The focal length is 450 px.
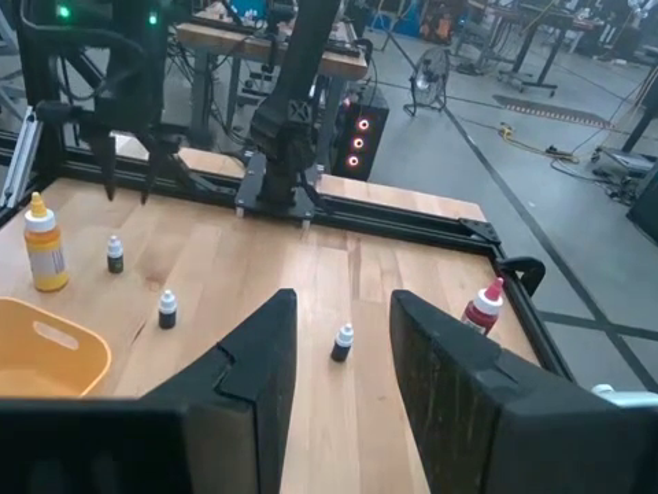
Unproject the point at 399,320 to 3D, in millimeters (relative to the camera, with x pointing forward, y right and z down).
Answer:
(96, 15, 16)

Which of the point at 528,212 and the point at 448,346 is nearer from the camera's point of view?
the point at 448,346

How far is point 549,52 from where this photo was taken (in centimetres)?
555.5

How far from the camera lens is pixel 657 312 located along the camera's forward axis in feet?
8.568

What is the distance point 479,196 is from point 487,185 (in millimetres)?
267

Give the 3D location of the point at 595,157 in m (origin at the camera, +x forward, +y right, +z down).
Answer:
(4.306, 2.474, -0.837)

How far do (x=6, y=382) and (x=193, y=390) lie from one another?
432 mm

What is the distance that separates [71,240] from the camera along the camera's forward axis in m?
0.562

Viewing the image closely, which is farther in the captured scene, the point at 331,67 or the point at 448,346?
the point at 331,67

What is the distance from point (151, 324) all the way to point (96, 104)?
0.766ft

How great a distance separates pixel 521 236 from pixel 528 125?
235.8cm

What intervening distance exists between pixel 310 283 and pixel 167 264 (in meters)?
0.190

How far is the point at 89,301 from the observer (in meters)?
0.486

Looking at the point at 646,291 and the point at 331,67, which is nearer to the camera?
the point at 331,67

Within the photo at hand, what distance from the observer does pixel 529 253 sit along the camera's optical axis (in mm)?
2832

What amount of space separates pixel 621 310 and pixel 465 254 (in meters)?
2.269

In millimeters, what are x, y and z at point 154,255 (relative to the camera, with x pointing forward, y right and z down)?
(578, -233, 12)

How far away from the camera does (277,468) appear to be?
0.272ft

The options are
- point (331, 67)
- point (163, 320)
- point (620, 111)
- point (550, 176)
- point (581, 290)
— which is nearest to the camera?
point (163, 320)

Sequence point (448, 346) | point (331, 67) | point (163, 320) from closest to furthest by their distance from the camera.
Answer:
point (448, 346) < point (163, 320) < point (331, 67)

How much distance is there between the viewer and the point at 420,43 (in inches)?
215.52

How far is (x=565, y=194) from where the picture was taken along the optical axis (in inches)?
149.74

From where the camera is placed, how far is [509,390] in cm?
6.2
